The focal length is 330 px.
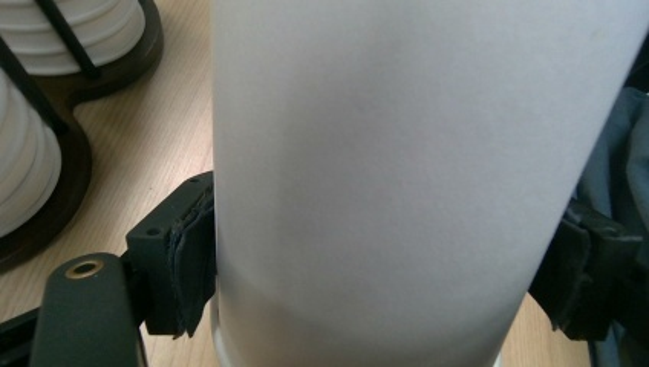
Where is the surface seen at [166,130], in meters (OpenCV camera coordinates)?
(-0.093, -0.031, 0.194)

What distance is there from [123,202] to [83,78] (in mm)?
74

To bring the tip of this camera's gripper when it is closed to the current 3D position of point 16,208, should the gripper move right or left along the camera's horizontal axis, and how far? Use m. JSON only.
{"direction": "left", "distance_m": 0.139}

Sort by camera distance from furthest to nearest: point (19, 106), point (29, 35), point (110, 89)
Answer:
point (110, 89) > point (29, 35) > point (19, 106)

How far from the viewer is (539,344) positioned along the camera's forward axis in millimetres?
197

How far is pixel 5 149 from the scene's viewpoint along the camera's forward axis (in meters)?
0.124

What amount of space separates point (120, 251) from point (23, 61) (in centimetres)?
10.7

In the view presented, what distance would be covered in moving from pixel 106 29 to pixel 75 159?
70 mm

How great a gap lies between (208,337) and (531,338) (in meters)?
0.184

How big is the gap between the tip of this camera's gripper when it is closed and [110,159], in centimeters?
14.4

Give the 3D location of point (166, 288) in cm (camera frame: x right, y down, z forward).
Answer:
(-2.9, 1.9, 6.1)

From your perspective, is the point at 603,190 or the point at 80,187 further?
the point at 603,190

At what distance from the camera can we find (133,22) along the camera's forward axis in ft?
0.614

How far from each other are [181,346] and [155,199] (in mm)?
75

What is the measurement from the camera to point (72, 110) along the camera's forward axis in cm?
18.2

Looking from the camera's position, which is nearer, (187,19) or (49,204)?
(49,204)

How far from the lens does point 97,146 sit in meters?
0.180

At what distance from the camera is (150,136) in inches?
7.48

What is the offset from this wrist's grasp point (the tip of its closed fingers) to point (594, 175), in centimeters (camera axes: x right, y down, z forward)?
(20.3, -0.9, 14.8)

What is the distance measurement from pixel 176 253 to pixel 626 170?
0.324m

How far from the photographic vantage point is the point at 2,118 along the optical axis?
0.122 metres

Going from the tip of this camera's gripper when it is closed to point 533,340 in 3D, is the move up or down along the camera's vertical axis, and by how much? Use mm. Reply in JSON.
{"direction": "down", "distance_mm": 92}

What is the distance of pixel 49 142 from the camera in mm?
153

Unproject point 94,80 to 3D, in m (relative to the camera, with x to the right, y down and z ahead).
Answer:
(-0.128, -0.057, 0.183)

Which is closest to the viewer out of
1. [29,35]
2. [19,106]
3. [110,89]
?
[19,106]

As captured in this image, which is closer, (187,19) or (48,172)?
(48,172)

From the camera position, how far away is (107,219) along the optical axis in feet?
0.548
